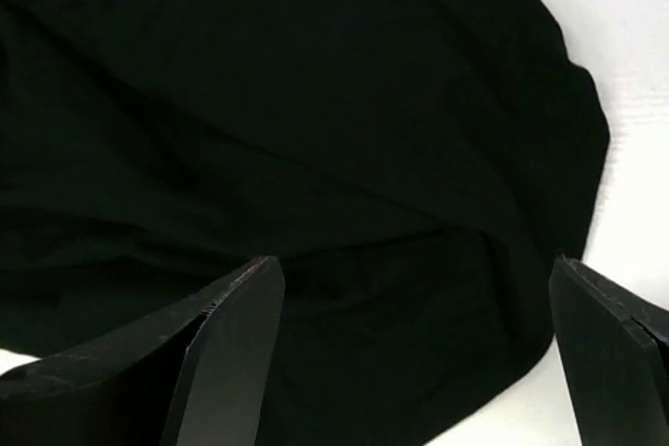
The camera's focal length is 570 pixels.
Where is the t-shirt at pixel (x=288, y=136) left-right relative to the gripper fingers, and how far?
6.6 cm to the left
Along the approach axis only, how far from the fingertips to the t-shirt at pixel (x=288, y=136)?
about 13.2 cm
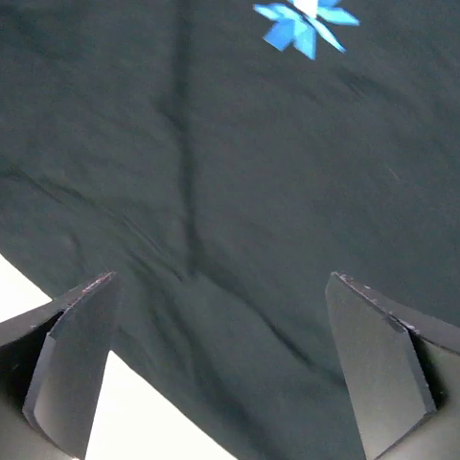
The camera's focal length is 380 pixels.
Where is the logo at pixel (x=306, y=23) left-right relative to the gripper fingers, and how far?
5.1 cm to the right
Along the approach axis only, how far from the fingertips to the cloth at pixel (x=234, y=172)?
about 10.2 cm
